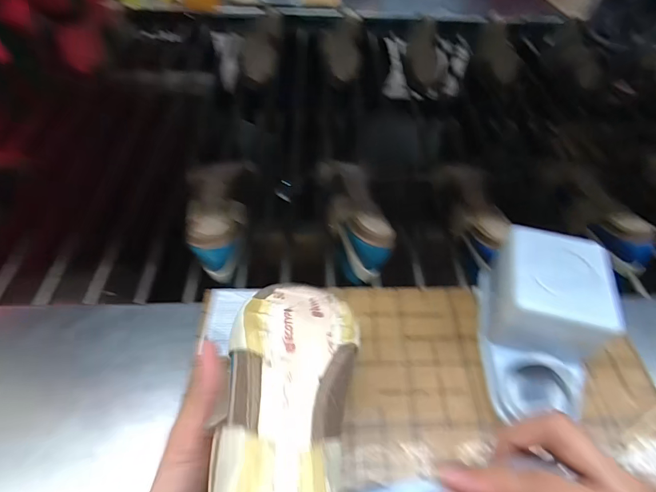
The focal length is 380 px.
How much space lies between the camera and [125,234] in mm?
611

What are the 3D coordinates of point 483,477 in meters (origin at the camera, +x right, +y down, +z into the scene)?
(0.077, 0.115, 0.185)

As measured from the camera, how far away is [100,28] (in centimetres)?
93.6

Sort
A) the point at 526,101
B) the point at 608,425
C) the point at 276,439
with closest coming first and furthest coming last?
1. the point at 276,439
2. the point at 608,425
3. the point at 526,101

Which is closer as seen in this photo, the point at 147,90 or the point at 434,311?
the point at 434,311

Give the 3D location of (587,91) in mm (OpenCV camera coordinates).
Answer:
(590, -349, 841)

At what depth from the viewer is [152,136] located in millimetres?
745

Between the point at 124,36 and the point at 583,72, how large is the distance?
3.578 feet

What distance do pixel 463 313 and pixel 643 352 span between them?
22.2 centimetres

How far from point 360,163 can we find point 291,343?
0.725 meters

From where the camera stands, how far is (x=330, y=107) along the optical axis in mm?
916

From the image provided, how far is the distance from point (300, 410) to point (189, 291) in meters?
0.347

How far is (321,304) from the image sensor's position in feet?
1.053

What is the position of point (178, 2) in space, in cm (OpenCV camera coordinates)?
(-42.9, -70.1, 111.7)

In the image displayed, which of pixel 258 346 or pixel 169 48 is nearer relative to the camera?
pixel 258 346

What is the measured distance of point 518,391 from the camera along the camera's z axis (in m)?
0.367

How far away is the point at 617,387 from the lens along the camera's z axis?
394mm

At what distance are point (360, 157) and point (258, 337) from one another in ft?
2.413

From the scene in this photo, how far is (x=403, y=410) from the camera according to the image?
0.379 metres

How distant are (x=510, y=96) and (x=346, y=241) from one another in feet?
2.536

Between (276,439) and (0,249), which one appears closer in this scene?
(276,439)

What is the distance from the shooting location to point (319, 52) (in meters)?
0.936

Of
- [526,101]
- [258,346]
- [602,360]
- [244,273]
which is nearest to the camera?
[258,346]
